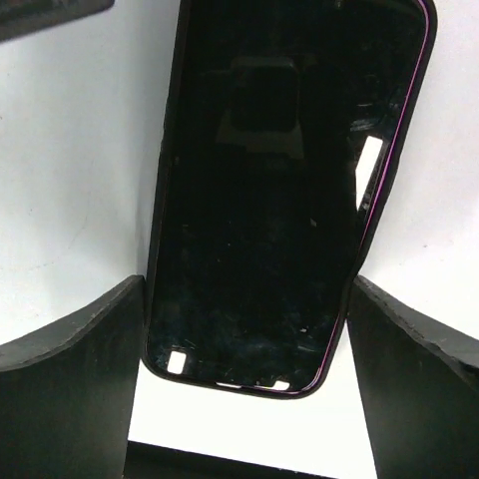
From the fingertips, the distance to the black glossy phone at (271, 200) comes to 1.4 in.
